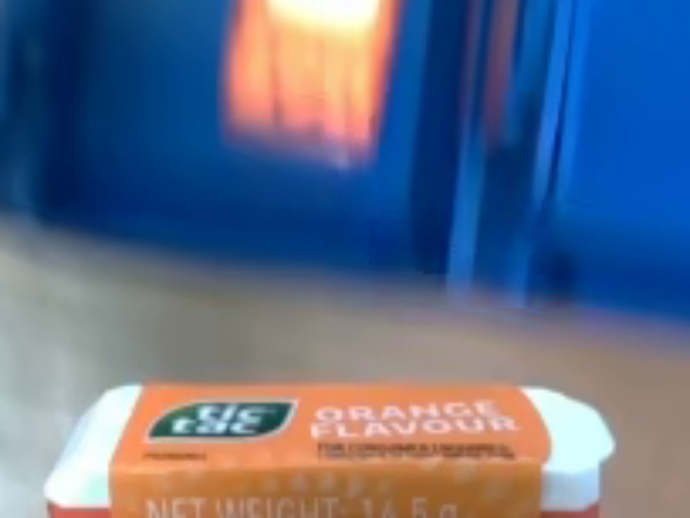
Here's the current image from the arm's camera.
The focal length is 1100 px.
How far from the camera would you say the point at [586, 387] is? Approx. 10.5 in
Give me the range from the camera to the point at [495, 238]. Approx. 8.9 in
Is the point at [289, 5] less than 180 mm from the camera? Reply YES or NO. NO
